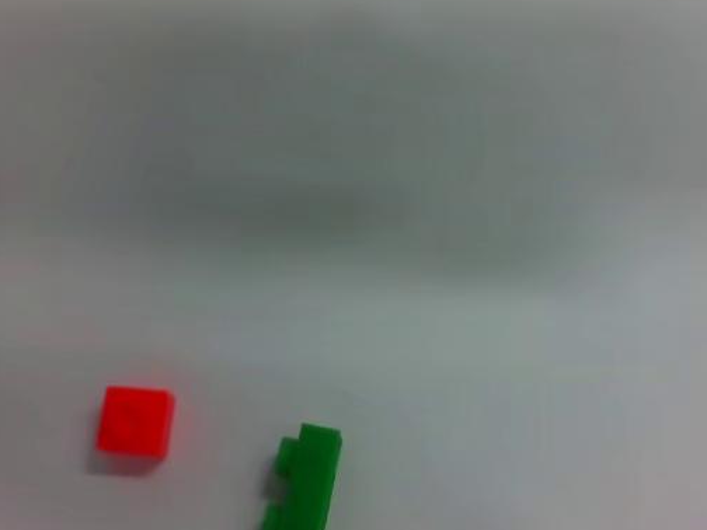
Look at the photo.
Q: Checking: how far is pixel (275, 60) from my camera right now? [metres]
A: 0.252m.
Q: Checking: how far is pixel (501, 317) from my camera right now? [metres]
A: 0.226m.
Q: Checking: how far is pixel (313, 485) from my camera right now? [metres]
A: 0.203m.
